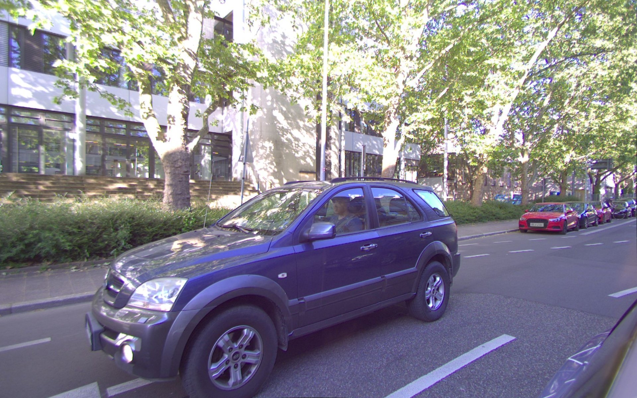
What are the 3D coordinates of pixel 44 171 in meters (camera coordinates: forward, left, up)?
(15.27, 12.50, 1.05)

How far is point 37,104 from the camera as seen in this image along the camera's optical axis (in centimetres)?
1598

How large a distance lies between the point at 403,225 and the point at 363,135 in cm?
2817

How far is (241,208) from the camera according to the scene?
3.86m

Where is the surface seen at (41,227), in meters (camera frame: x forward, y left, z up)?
(6.44, 5.34, -0.60)

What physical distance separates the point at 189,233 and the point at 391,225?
2123 millimetres

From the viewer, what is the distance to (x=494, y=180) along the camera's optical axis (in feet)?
185

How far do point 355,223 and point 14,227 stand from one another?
22.1 ft

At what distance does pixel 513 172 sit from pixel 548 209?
41.2m

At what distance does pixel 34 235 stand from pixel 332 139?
57.9ft

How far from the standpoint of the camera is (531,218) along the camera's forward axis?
15.2m

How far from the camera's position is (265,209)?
339cm

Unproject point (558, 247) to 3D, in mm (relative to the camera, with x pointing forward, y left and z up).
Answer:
(10092, -7480, -1548)

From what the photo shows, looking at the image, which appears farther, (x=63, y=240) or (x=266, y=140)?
(x=266, y=140)

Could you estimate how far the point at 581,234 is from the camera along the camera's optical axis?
13686mm

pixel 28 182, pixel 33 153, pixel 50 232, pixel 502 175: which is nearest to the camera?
pixel 50 232

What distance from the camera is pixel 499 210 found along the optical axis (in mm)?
19837

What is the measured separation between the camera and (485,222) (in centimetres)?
1843

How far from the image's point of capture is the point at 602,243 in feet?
36.3

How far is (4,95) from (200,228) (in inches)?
718

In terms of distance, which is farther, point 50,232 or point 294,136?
point 294,136

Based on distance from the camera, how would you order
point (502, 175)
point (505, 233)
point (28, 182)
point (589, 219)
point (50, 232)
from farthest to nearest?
point (502, 175)
point (589, 219)
point (505, 233)
point (28, 182)
point (50, 232)
